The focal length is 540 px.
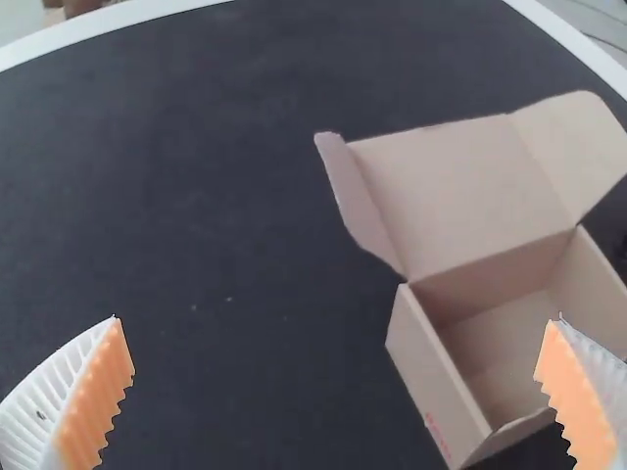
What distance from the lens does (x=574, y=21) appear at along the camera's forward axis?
103.28 inches

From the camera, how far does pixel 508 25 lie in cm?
84.2

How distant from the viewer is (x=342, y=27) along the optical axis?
781mm

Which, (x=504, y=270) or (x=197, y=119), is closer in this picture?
(x=504, y=270)

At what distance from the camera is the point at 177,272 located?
18.60 inches

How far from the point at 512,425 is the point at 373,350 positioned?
156mm

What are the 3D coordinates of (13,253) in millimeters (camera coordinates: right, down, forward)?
(-343, 9, 473)

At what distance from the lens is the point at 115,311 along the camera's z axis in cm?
44.0

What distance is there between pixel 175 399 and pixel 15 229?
28.3cm

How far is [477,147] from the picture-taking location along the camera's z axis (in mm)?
431

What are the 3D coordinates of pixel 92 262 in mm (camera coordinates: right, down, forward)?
(-236, 17, 472)

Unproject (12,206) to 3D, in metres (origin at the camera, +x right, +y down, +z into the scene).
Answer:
(-0.376, -0.045, 0.514)

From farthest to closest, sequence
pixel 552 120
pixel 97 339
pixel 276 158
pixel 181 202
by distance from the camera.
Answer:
1. pixel 276 158
2. pixel 181 202
3. pixel 552 120
4. pixel 97 339

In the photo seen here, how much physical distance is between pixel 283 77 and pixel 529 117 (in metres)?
0.356

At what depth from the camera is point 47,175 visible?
547 millimetres

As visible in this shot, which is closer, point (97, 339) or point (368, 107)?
point (97, 339)

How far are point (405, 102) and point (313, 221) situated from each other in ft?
0.765

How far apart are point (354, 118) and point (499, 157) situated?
24.2 centimetres

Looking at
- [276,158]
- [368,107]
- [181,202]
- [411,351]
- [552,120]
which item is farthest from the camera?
[368,107]

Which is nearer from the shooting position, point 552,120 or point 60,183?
point 552,120

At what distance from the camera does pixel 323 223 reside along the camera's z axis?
51.9 cm

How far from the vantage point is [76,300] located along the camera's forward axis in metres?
0.445

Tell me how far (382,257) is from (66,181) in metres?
0.405
